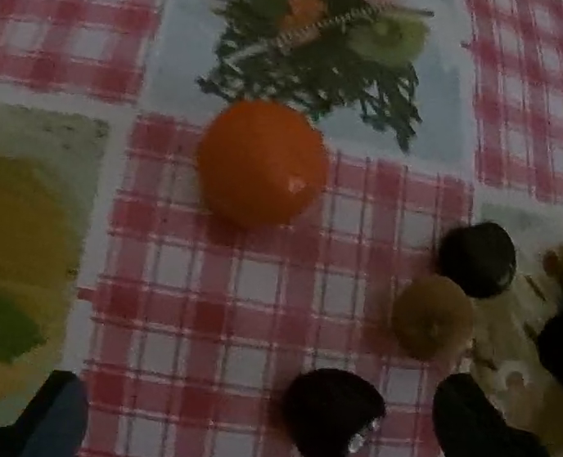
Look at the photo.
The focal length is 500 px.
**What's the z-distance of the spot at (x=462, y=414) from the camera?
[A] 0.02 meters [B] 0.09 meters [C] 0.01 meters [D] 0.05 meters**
B

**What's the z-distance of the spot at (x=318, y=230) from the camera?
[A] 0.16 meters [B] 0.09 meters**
A

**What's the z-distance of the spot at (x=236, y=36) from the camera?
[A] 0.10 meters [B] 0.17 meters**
B

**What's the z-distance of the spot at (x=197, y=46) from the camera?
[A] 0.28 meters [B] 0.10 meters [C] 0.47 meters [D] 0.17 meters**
D

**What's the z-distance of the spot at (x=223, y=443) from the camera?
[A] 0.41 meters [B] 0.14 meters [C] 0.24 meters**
B

